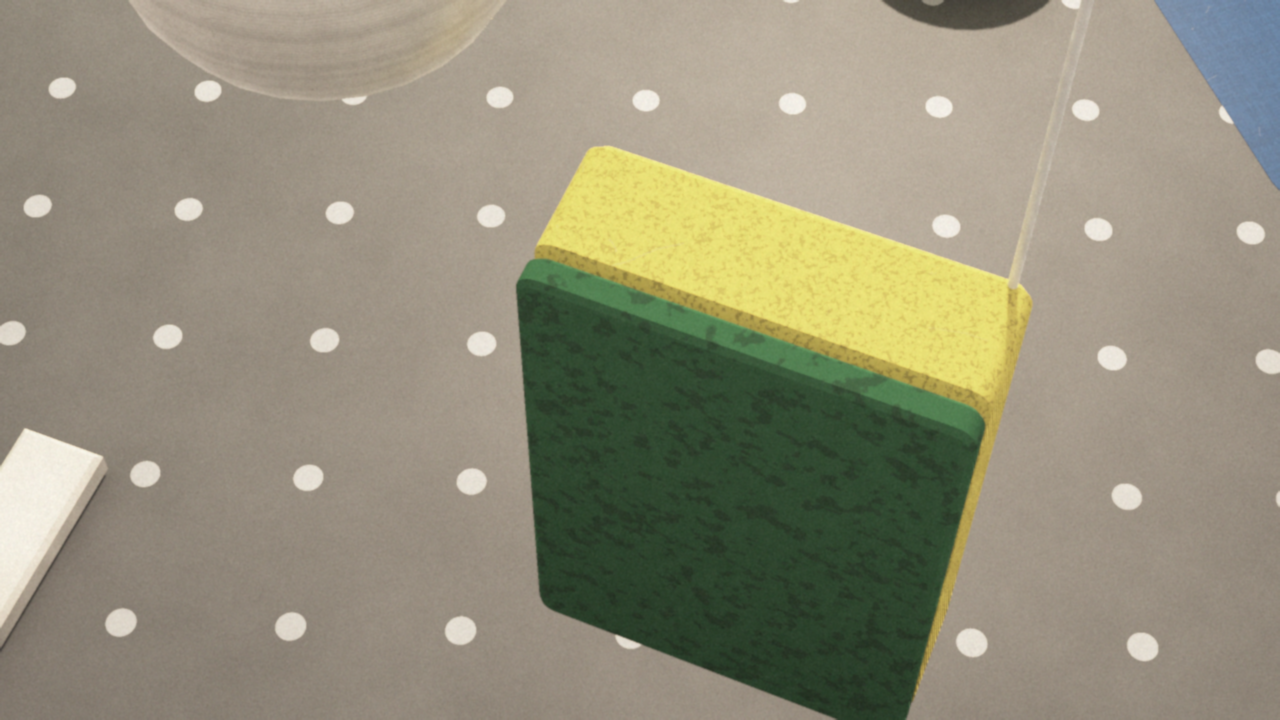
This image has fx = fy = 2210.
### depth from camera for the sponge seen at (756,431)
Give it in centimeters.
34.5

### depth from camera for the surface at (685,545)
Give it in centimeters.
38.7

### depth from camera for the surface at (890,295)
Give it in centimeters.
33.5

### depth from camera for the surface at (171,657)
Give it in centimeters.
71.4

### depth from camera for the surface at (758,633)
Give it in centimeters.
40.4

### depth from camera for the surface at (980,322)
Give it in centimeters.
33.3

### Estimate, in the real 3D scene, the distance from the surface at (758,633) to the sponge seen at (756,431). Give it in centimeters.
7.0

